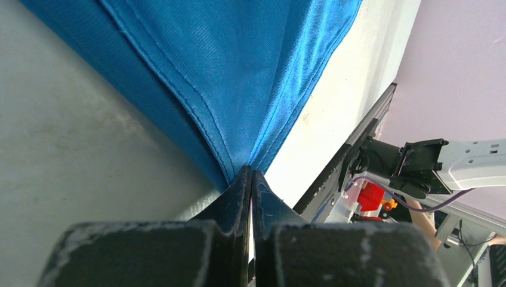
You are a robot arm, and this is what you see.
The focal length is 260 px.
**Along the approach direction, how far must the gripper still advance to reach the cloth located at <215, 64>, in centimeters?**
0.6

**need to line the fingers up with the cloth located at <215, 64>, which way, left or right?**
left

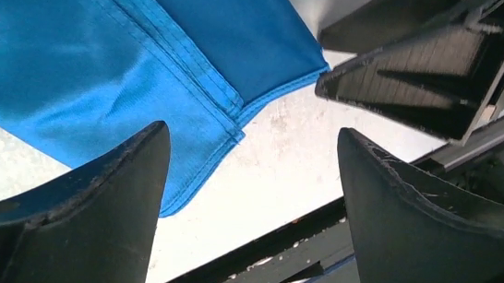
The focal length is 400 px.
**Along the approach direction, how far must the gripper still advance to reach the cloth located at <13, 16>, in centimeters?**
5.4

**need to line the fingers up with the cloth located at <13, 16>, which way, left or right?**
left

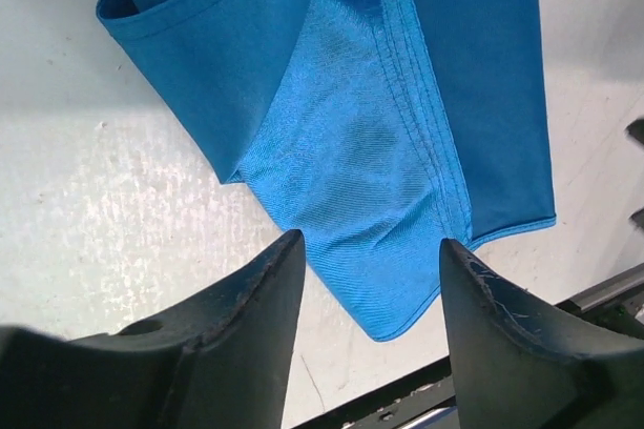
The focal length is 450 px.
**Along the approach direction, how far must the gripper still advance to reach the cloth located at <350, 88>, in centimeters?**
7.3

